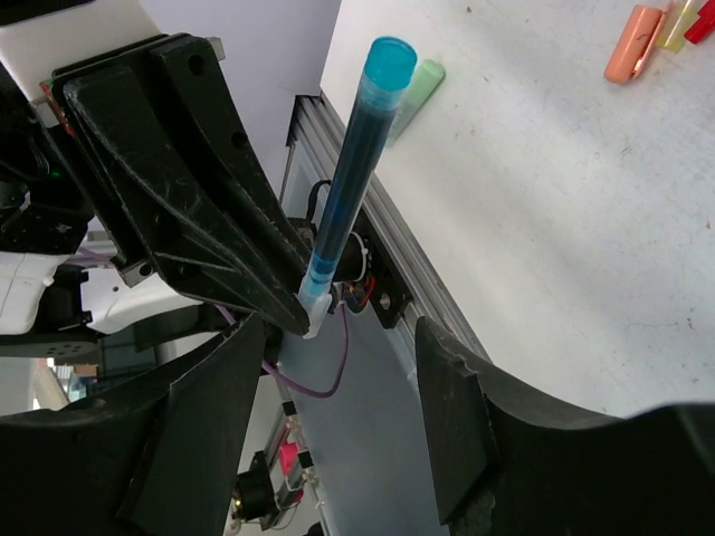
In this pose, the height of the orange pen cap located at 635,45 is 0.021 meters.
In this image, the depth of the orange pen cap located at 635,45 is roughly 0.247 meters.
